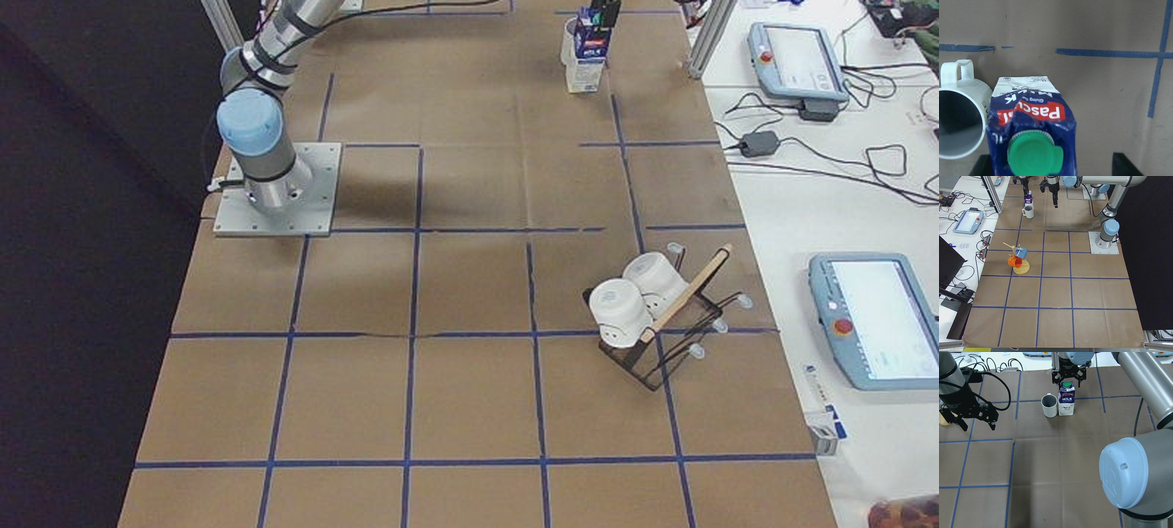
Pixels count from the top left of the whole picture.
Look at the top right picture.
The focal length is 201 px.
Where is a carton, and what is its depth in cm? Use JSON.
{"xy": [1030, 124], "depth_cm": 12.9}
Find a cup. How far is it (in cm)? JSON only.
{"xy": [948, 126], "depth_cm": 27.9}
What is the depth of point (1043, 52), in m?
0.303
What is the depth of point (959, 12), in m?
0.285
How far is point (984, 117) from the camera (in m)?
0.212
